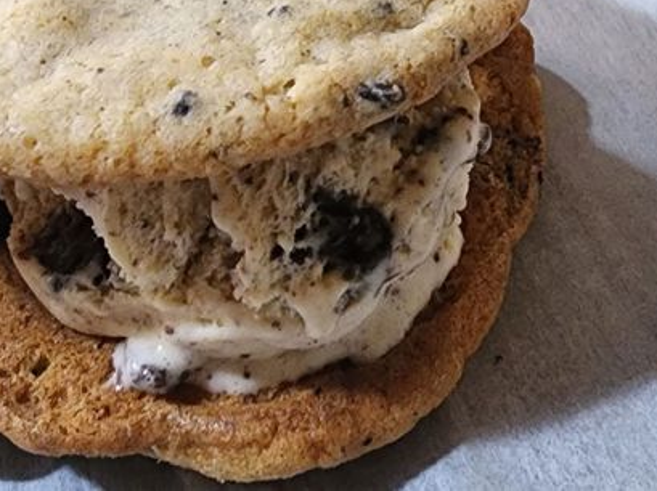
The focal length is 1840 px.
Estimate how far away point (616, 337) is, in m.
0.23
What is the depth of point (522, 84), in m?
0.26
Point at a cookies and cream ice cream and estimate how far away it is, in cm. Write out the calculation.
Pixel: (259, 255)
Edges: (47, 304), (461, 202)
Size in the image = √((461 − 47)² + (304 − 202)²) = 426 px
True size ≈ 4.9 cm
Depth = focal length × true size ÷ size in the image = 1840 × 4.9 ÷ 426 = 21.2 cm
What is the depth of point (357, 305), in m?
0.21
